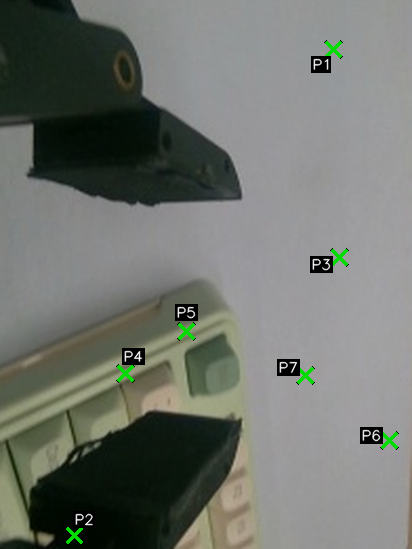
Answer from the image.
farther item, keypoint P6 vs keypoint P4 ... keypoint P6
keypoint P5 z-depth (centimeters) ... 17.0
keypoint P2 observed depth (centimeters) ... 7.7
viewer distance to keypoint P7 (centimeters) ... 28.2
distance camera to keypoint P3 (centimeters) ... 28.5
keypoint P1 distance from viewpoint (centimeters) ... 24.6
